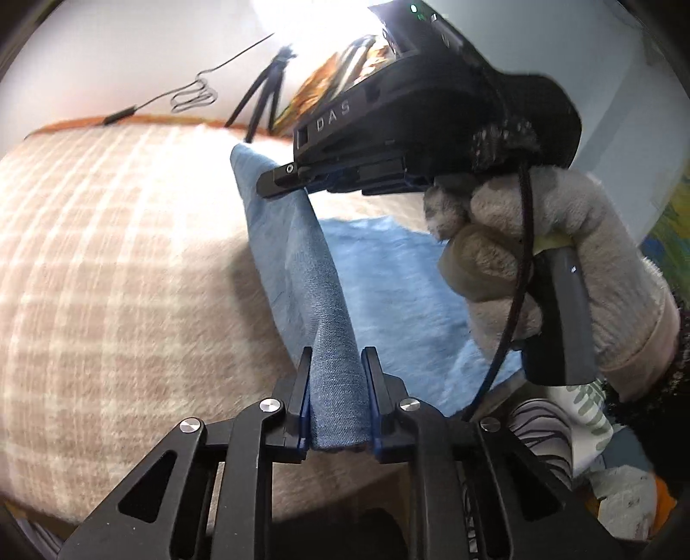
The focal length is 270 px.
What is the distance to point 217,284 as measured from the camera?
0.202 m

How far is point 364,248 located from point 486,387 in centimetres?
23.7

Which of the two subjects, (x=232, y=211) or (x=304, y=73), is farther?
(x=304, y=73)

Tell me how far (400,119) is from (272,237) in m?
0.106

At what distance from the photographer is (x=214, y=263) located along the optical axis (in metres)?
0.213

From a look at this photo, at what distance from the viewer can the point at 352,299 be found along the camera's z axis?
0.804ft

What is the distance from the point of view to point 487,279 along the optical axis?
0.080 m

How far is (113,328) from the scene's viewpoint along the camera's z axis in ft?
0.441

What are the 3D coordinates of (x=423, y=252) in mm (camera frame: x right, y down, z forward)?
(117, -46, 352)

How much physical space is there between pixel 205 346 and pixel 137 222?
0.151 meters

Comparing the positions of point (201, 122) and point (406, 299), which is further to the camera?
point (201, 122)

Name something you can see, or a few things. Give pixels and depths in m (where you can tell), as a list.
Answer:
- checked beige cloth (108,258)
- blue denim pants (302,275): 0.119 m

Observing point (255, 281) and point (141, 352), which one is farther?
point (255, 281)

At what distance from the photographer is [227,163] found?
0.334m

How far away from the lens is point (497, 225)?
74 mm

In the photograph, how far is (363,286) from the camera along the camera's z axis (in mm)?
262

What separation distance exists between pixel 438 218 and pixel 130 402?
192 mm

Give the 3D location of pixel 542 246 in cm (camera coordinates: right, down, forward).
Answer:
(7.0, -1.4, 7.1)
